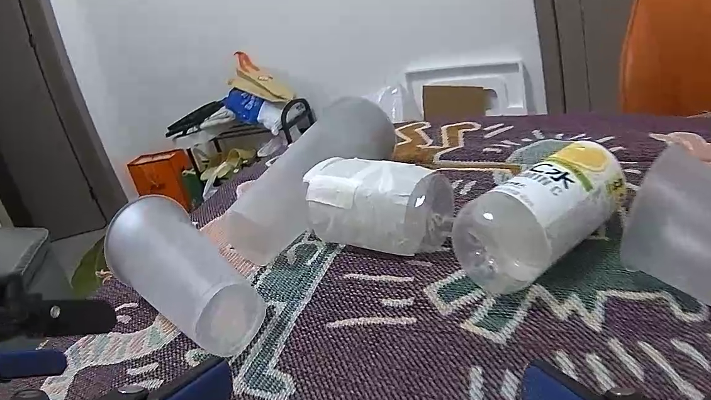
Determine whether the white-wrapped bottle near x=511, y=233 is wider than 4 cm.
yes
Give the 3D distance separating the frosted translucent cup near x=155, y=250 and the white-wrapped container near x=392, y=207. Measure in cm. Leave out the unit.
17.3
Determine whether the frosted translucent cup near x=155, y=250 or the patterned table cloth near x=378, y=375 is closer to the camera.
patterned table cloth
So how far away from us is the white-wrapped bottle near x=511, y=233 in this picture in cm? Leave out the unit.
25.6
